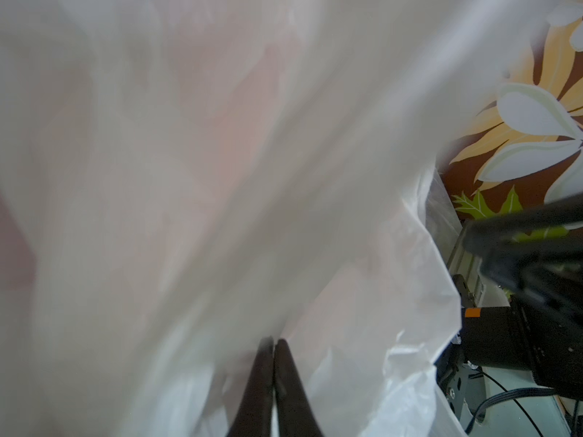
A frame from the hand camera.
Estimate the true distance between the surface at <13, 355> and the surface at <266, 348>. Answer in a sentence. I'd say 9.8 centimeters.
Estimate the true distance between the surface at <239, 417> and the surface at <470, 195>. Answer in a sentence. I'd say 63.2 centimeters.
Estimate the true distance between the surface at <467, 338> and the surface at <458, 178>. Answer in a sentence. I'd say 35.4 centimeters.
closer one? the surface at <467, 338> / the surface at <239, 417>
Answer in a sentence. The surface at <239, 417> sits closer.
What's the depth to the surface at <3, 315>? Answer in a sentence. It's about 8.7 centimeters away.
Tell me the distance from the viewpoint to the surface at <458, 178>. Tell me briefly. 55.5 centimeters or so.
